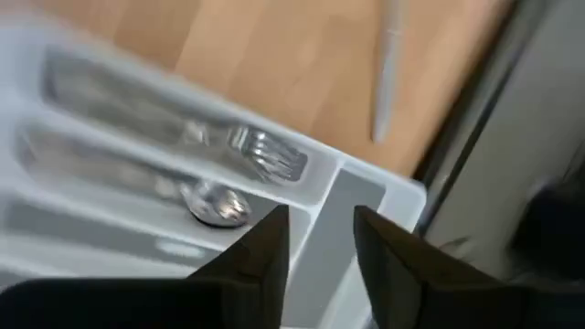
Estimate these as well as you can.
Estimate the distance from the fingertips to the fork. Round it. Tell me briefly. -> 0.17 m from the fingertips.
Which way must you shift to be aligned with the spoon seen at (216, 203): left or right? Tell me briefly. -> Left, judging by the image.
